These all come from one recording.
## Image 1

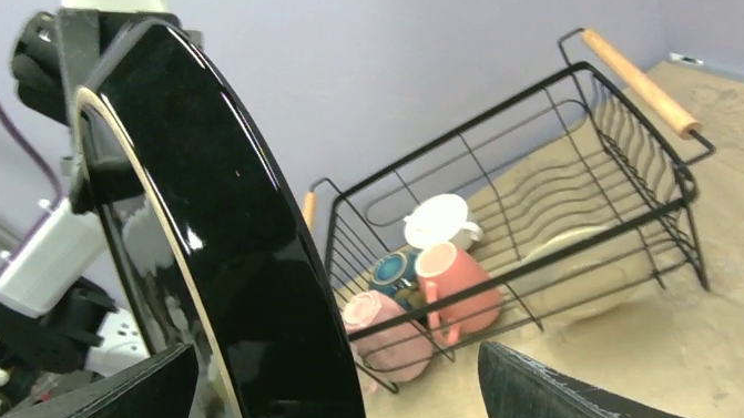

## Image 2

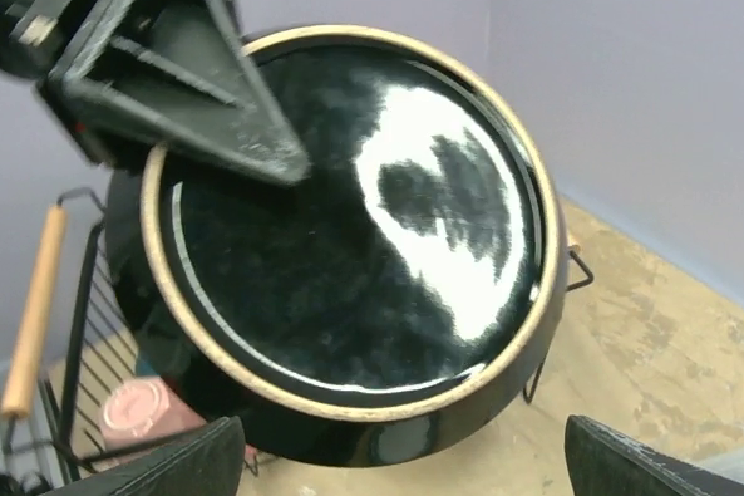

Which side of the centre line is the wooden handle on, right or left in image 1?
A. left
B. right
B
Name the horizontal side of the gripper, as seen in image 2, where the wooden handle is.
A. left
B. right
A
